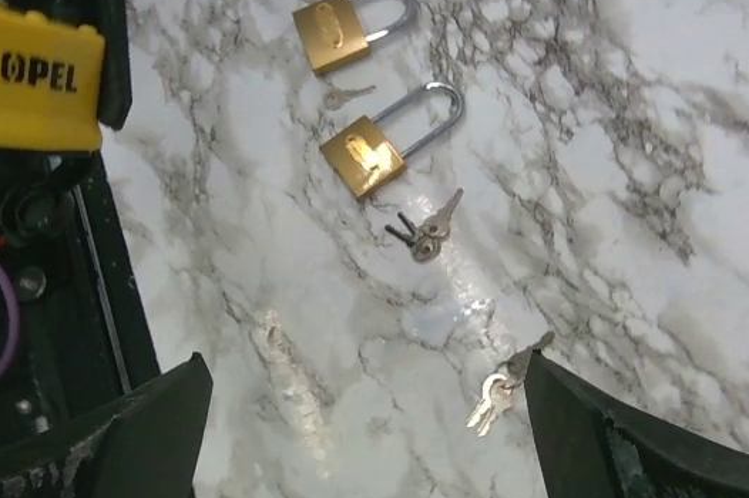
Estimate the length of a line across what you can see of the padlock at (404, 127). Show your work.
Physical size: about 11.5 cm
Opposite edges: (340, 174), (458, 89)
Apparent size = sqrt((458 - 340)^2 + (174 - 89)^2) = 145 px
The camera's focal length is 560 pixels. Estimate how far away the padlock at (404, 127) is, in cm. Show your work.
Depth = focal length * physical size / apparent size = 560 * 11.5 / 145 = 44.4 cm
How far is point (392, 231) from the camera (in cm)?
41.7
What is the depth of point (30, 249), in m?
0.473
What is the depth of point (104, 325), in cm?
44.9
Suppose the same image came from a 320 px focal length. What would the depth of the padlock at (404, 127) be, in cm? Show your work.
Depth = focal length * physical size / apparent size = 320 * 11.5 / 145 = 25.4 cm
